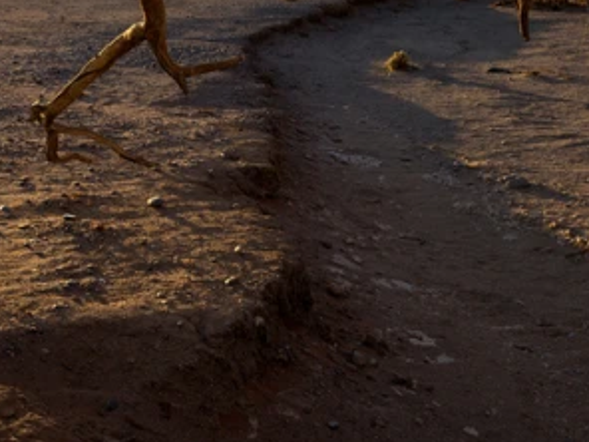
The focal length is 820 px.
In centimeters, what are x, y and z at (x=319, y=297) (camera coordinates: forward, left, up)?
(456, -13, -41)

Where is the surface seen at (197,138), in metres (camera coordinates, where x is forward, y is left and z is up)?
(6.54, 0.79, 0.67)

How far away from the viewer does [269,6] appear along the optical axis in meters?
16.4

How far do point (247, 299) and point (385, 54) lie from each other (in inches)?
364

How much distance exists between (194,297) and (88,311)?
0.52 m

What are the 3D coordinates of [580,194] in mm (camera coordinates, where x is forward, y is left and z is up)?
(6429, -2159, 221)

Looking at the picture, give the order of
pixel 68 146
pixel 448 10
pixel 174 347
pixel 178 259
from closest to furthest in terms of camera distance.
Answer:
pixel 174 347
pixel 178 259
pixel 68 146
pixel 448 10

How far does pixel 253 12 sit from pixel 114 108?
334 inches

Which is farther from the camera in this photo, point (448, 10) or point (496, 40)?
point (448, 10)

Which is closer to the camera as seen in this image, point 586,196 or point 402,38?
point 586,196

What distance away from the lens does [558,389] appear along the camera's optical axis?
13.9 ft

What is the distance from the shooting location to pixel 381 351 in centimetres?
432

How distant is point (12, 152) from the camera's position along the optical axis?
6.12m

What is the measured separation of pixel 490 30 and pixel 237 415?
12.6 meters

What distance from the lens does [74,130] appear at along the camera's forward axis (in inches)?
133

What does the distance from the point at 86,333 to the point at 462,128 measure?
562cm

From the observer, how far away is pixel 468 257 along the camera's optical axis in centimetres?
556

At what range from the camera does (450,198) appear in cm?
655

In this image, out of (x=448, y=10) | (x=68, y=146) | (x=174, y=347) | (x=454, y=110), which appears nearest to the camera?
(x=174, y=347)

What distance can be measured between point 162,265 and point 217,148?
213 centimetres

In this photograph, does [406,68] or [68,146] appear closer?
[68,146]

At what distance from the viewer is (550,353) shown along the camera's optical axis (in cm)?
452

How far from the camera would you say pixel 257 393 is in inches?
145
